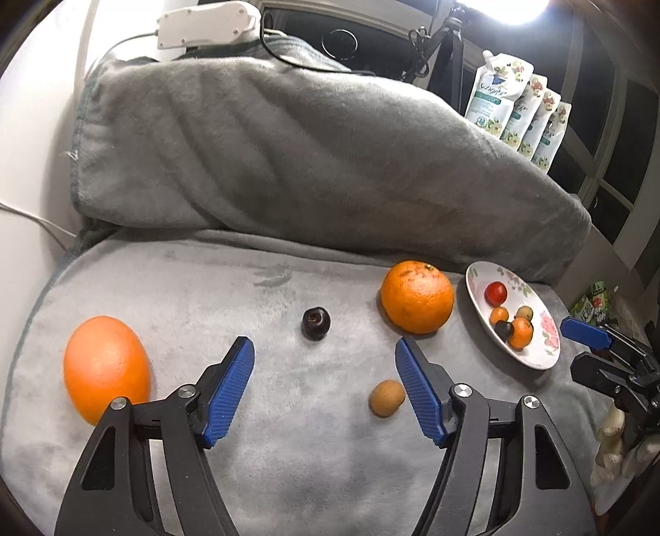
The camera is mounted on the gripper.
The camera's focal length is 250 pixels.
Report the depth value at the surface at (x=408, y=94).
18.6 centimetres
What's nearer the camera in this picture, the surface at (x=328, y=428) or the surface at (x=267, y=150)?
The surface at (x=328, y=428)
Depth to the surface at (x=276, y=228), please.
26.8 centimetres
What distance separates the surface at (x=259, y=417) from the surface at (x=229, y=153)?
21.4 centimetres
Ranking the surface at (x=467, y=153) and the surface at (x=259, y=417) by distance from the camera, which comes out farther?
The surface at (x=467, y=153)
Please tell me the depth of the surface at (x=229, y=153) as seen from the camera.
19.8 centimetres
